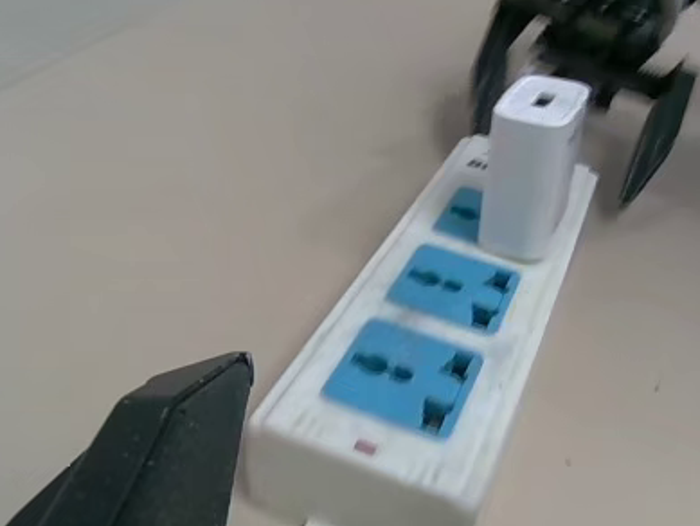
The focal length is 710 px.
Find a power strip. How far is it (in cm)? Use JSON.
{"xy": [373, 444], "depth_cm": 16.5}
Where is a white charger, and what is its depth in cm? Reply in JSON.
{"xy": [537, 119], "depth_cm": 19.6}
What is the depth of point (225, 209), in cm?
26.7
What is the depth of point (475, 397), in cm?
18.0
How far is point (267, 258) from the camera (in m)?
0.247
